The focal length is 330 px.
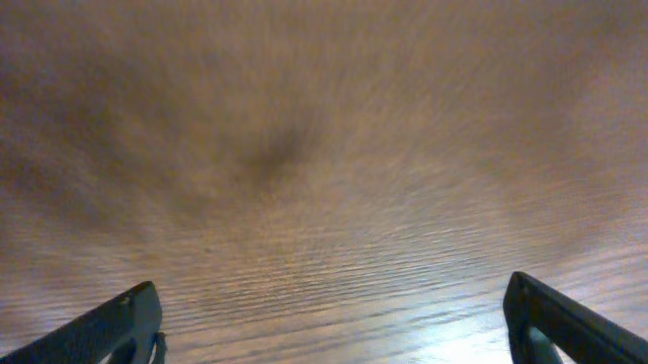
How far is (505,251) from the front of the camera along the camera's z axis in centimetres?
16.8

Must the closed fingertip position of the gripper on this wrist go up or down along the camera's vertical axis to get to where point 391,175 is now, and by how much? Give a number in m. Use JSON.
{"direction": "up", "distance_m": 0.037}

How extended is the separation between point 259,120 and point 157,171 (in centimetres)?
4.8

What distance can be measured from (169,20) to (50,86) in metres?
0.054

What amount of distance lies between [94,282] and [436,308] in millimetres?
155

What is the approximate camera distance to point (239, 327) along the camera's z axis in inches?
5.73

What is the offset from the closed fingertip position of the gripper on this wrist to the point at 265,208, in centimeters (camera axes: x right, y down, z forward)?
(-2.5, -2.2, 5.1)

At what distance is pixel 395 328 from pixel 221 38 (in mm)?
156

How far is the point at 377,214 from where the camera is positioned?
15.6 cm

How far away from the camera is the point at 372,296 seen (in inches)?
6.15

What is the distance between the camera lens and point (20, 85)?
12.9 centimetres

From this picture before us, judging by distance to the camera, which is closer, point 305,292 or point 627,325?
point 305,292

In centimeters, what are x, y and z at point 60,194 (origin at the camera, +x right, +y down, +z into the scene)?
(-10.8, 0.5, 13.2)

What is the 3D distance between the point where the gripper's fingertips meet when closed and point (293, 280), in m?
0.057

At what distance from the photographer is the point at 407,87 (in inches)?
6.18

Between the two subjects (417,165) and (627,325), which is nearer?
(417,165)

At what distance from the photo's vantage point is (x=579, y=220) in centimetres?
17.6

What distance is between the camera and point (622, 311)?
0.596 ft

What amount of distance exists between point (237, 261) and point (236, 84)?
3.06 inches

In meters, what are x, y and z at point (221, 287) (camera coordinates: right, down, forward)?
(-0.046, 0.046, 0.144)

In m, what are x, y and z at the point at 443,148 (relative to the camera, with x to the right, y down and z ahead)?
(0.058, -0.017, 0.161)

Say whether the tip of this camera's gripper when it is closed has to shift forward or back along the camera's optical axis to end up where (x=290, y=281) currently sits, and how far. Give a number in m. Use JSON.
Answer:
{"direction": "forward", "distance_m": 0.054}

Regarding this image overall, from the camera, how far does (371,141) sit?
154 millimetres

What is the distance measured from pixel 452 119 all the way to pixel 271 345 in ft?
0.448

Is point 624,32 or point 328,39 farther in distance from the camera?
point 624,32
